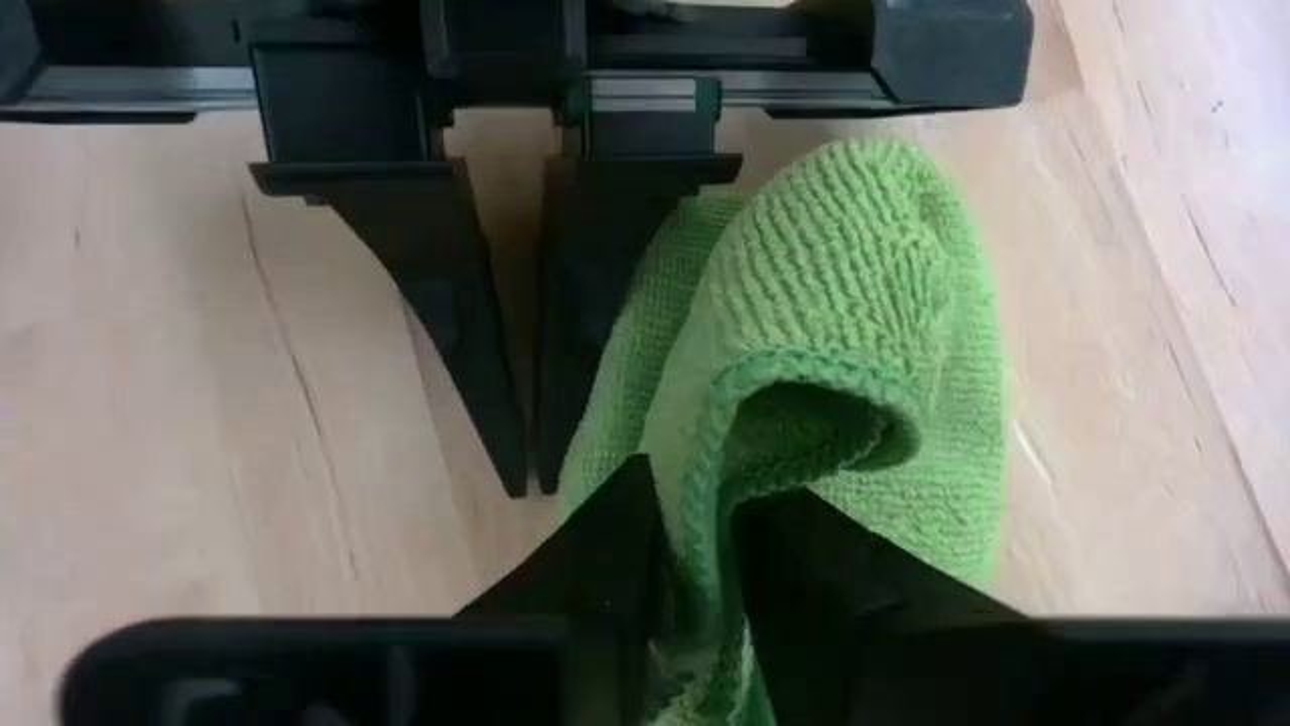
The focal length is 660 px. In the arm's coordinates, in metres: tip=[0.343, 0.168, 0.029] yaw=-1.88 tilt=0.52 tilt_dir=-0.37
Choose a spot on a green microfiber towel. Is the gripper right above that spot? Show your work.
Green microfiber towel: at (867, 303)
Where the gripper would land: (707, 478)
Error right in the image ≈ 0.018 m
Error up in the image ≈ 0.023 m
Image right, in the arm's axes = (cos(yaw), sin(yaw)) = (cos(-1.88), sin(-1.88)) = (-0.304, -0.953)
Image up, in the arm's axes = (-sin(yaw), cos(yaw)) = (0.953, -0.304)
Move = error right × image right + error up × image up = 0.018 × (-0.304, -0.953) + 0.023 × (0.953, -0.304) = (0.016, -0.024) m
Goal = tip + move = (0.343, 0.168) + (0.016, -0.024) = (0.359, 0.144) m
Length of the move = √(0.016² + (-0.024)²) = 0.029 m
Lined up (within 0.02 m)? 0.029 ≥ 0.02, so no
